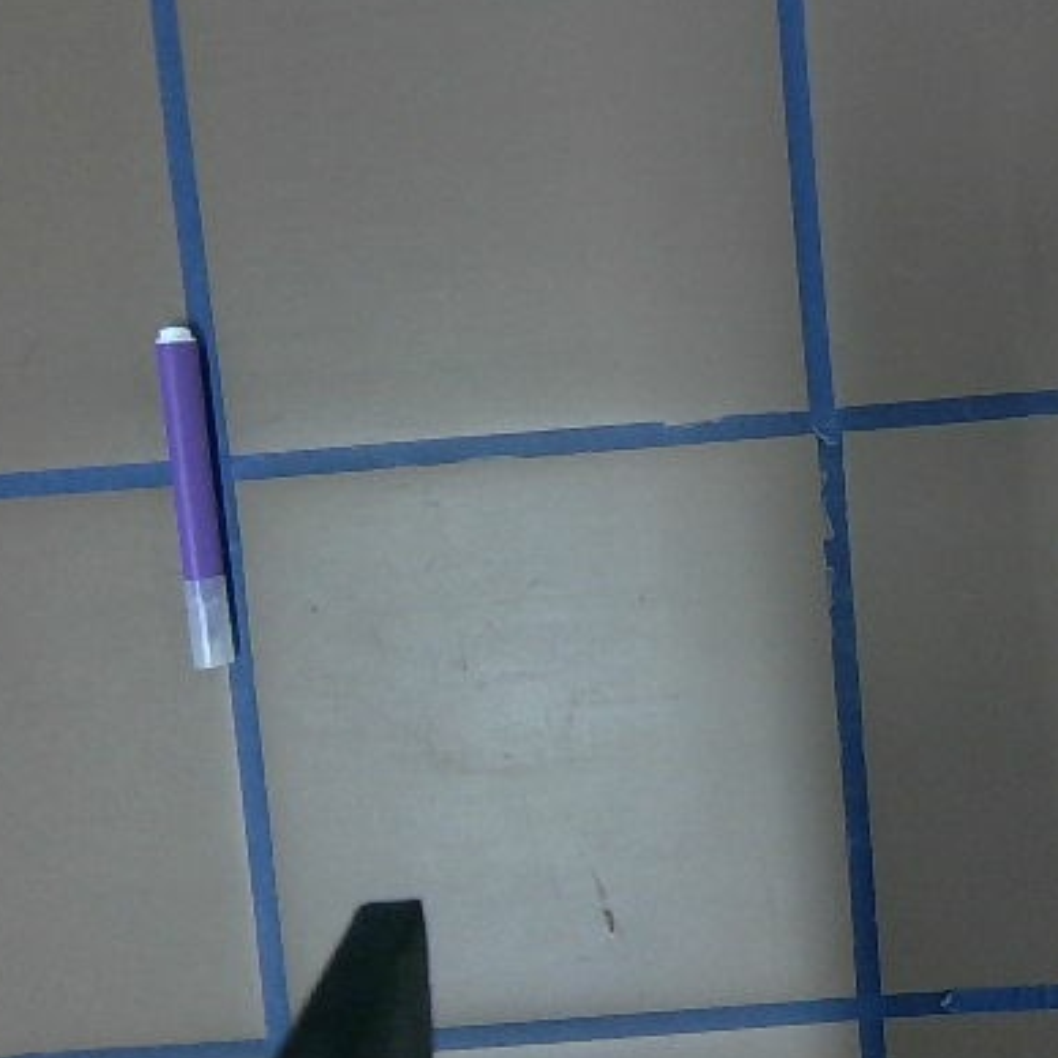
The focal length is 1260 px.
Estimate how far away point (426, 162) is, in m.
0.491
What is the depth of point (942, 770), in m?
0.507
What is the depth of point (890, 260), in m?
0.492
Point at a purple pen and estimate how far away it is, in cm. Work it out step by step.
Location: (175, 347)
Endpoints: (175, 327), (214, 665)
Size in pixels = √((214 − 175)² + (665 − 327)²) = 340 px
Actual size ≈ 13.3 cm
Distance = focal length × actual size ÷ size in pixels = 1260 × 13.3 ÷ 340 = 49.3 cm
